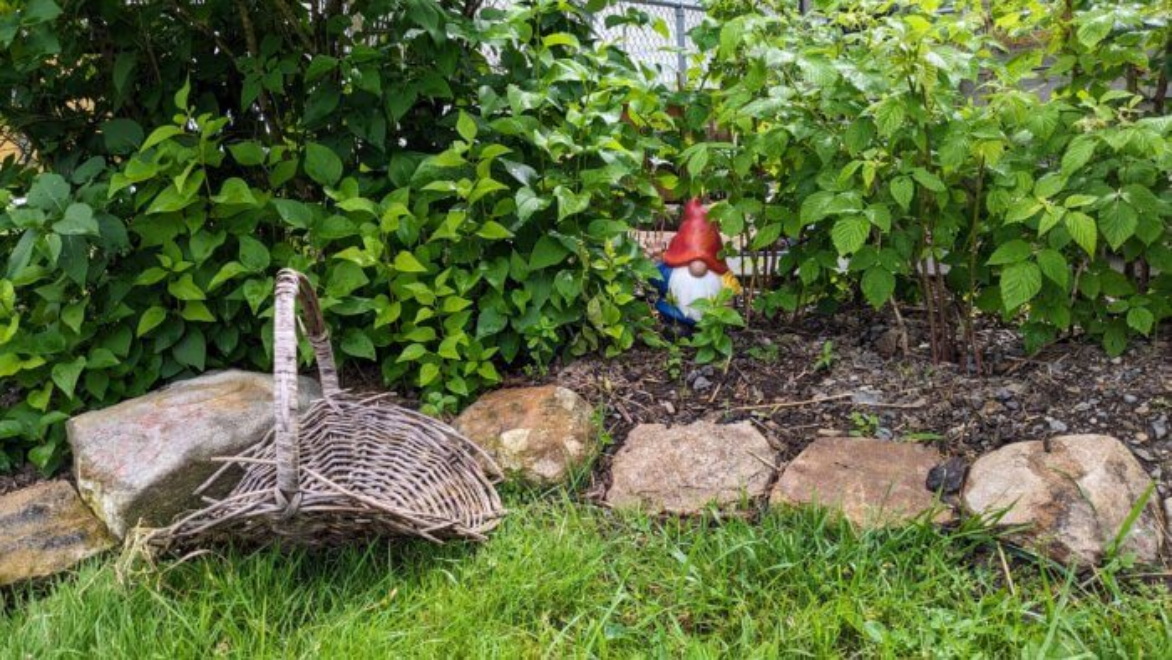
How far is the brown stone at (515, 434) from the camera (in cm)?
242.4
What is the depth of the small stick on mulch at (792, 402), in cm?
248.0
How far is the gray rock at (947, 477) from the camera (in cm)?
206.1
